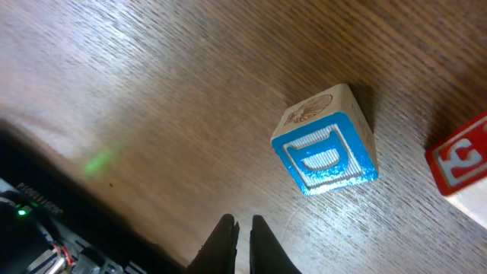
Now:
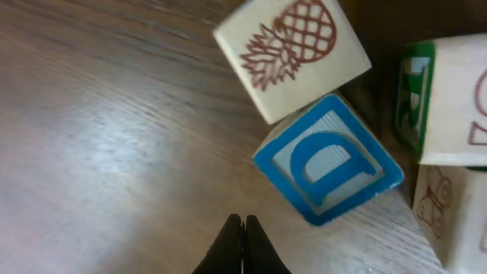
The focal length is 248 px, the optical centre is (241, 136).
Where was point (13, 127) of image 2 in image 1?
out of view
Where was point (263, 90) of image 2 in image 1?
moved
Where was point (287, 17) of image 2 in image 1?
moved
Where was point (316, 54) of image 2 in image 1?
moved
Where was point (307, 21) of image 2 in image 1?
moved
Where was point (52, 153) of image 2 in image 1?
out of view
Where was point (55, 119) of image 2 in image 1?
out of view
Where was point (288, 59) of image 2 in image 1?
moved
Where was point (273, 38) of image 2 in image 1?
moved
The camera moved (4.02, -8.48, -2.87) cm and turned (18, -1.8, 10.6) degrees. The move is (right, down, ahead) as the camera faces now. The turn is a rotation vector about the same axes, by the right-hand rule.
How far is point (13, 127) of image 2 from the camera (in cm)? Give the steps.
In image 1: out of view, so can't triangulate
Depth ≈ 15.7 cm
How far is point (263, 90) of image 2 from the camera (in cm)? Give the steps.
In image 1: it moved, so can't triangulate
Depth ≈ 6.9 cm
